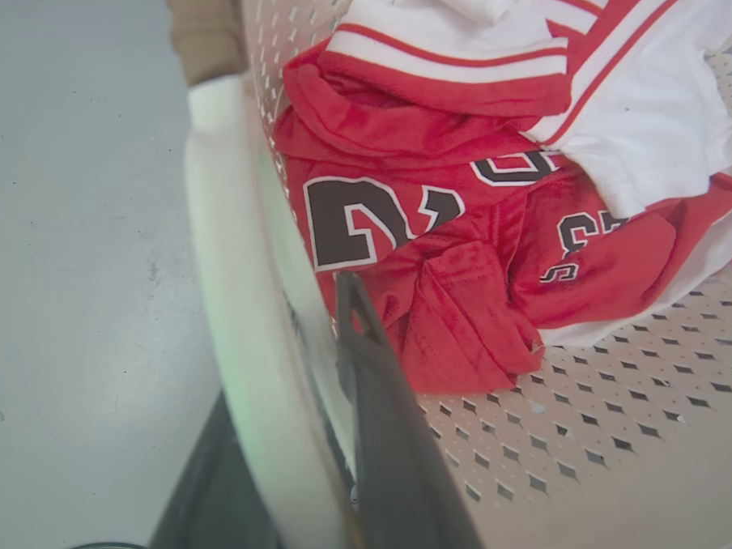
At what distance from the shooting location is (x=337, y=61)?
0.195 m

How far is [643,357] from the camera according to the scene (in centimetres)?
22.8

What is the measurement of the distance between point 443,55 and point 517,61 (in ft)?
0.123

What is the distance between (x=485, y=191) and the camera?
0.735 feet

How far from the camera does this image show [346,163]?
0.216 meters

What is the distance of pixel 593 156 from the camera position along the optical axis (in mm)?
213

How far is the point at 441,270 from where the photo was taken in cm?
22.8

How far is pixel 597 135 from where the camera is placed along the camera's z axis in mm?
218

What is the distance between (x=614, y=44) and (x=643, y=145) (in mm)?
55

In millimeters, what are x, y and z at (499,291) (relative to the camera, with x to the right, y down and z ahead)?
(73, 9, 229)

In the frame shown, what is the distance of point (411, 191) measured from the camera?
0.724 ft

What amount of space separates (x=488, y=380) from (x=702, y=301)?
0.442 feet

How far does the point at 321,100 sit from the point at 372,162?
0.042 m

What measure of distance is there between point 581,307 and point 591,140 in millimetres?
92

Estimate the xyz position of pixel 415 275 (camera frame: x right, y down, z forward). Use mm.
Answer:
(28, 0, 231)

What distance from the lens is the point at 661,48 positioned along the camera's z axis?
0.209m

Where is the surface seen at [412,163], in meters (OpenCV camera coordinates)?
(0.025, -0.061, 0.217)

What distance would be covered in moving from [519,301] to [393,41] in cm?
15.5
